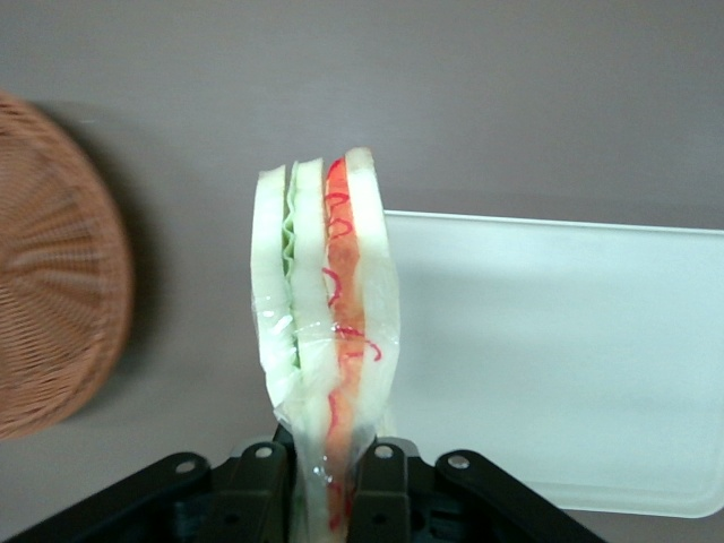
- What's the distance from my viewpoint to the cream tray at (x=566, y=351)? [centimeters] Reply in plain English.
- The cream tray at (x=566, y=351) is at a depth of 38.6 cm.
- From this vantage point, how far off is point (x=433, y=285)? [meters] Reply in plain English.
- From the lens, point (x=433, y=285) is about 0.380 m away.
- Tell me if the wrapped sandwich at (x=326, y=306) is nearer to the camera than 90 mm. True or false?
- False
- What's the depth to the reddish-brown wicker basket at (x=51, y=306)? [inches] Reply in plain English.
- From the lens, the reddish-brown wicker basket at (x=51, y=306) is about 15.1 in away.
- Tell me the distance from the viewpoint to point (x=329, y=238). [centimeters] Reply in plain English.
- Point (x=329, y=238) has a depth from the camera of 14.7 cm.
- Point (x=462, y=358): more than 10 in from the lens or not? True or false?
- True
